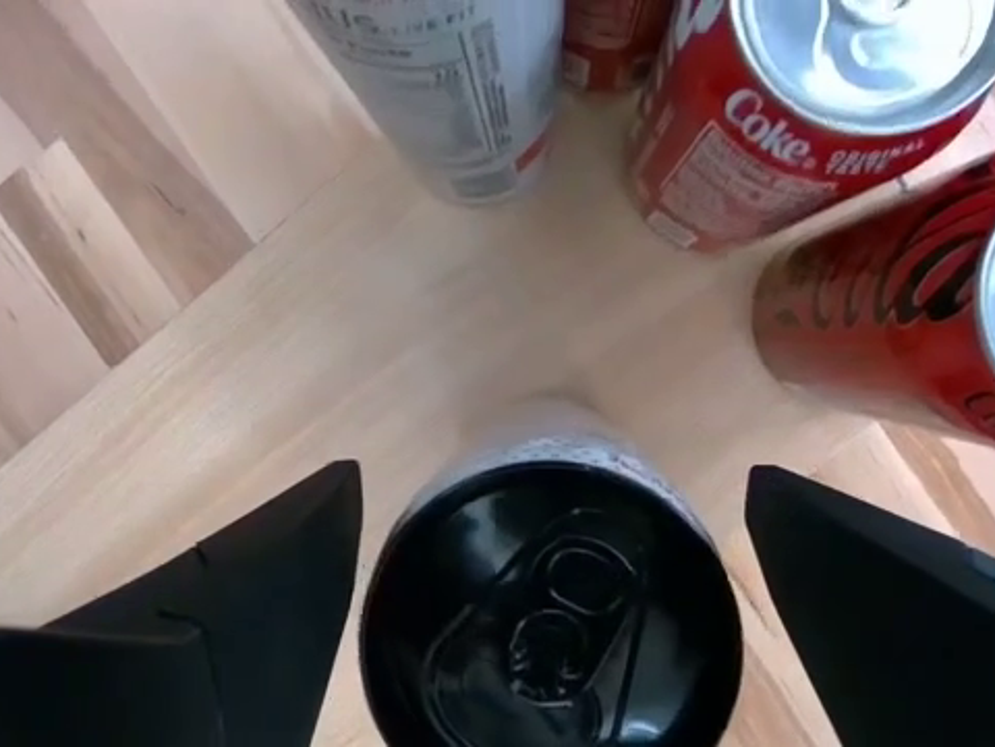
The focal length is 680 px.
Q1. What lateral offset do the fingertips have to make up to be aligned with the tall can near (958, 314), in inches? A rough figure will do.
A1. 3 right

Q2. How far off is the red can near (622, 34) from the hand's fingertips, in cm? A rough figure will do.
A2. 14

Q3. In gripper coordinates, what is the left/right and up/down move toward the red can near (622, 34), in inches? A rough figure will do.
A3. 1 right; 3 up

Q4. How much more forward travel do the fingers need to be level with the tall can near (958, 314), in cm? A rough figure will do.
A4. 3

